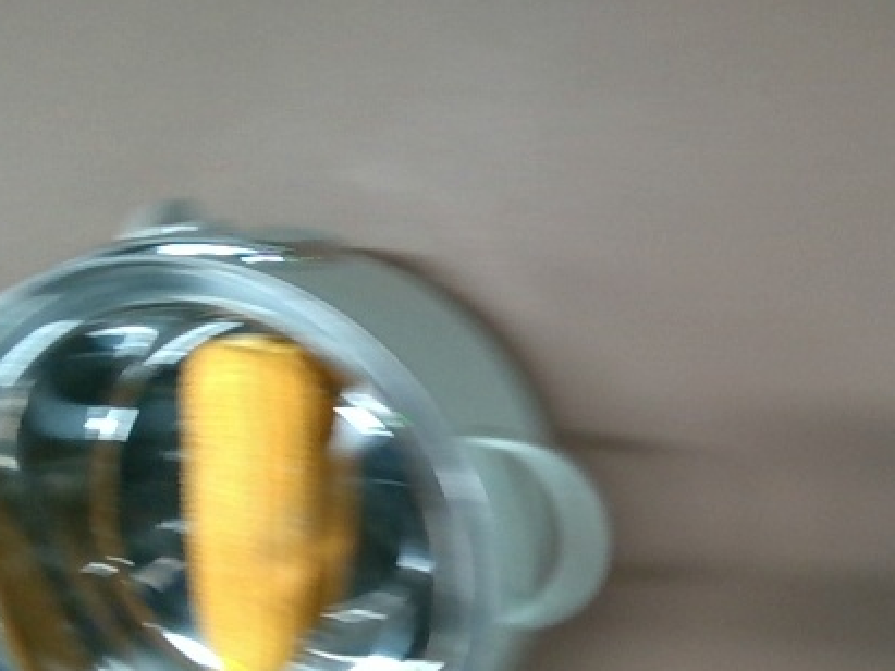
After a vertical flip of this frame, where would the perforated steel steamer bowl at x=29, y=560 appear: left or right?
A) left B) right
A)
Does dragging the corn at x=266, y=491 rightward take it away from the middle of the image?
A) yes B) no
B)
